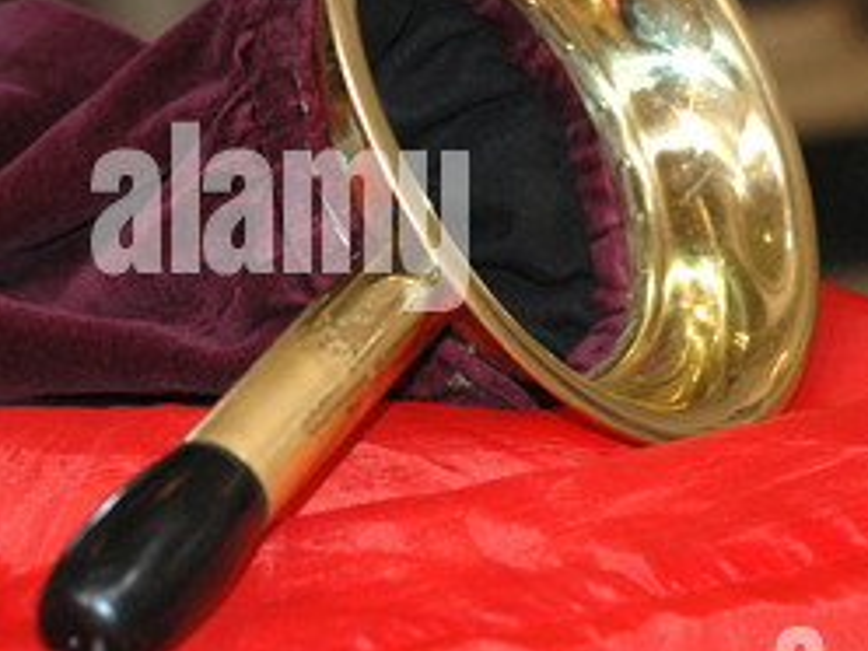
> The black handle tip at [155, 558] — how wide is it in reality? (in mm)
Approx. 29 millimetres
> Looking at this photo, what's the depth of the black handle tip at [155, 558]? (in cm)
Approx. 48.4 centimetres
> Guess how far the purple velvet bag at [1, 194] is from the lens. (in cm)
Approx. 65.6 centimetres
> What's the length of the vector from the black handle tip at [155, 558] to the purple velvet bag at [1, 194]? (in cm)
Approx. 19.4 centimetres
